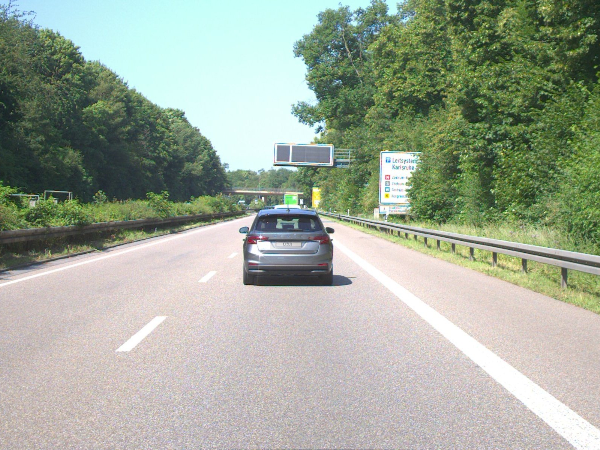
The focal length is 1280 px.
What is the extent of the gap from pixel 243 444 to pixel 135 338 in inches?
259

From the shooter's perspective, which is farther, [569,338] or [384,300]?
[384,300]

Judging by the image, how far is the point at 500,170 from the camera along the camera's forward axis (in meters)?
52.8

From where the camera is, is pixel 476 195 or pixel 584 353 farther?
pixel 476 195

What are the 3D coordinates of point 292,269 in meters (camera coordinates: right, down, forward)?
(-0.14, 0.78, 22.75)

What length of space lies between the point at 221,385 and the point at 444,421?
2.43 meters

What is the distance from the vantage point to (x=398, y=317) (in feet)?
58.8

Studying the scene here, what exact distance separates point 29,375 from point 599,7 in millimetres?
31922

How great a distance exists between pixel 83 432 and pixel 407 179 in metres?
65.2

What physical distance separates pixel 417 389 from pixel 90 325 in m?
6.56

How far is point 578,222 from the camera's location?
31.4 metres

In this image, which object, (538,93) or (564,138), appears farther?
(538,93)

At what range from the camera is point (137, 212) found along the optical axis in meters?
58.2

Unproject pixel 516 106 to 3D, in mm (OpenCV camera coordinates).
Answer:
(7543, -4094, 44633)

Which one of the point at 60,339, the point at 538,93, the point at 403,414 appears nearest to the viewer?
the point at 403,414

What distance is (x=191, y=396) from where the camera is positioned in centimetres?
1040

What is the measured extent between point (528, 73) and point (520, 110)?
6.56ft

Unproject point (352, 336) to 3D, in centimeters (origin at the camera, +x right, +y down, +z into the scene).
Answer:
(62, 132, 1521)

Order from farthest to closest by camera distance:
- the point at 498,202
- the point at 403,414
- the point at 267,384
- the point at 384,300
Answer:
the point at 498,202, the point at 384,300, the point at 267,384, the point at 403,414

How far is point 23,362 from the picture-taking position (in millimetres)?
12528

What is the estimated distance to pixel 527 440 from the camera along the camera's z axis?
8.49 m

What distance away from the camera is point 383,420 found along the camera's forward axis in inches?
364

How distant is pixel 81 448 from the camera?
8123mm
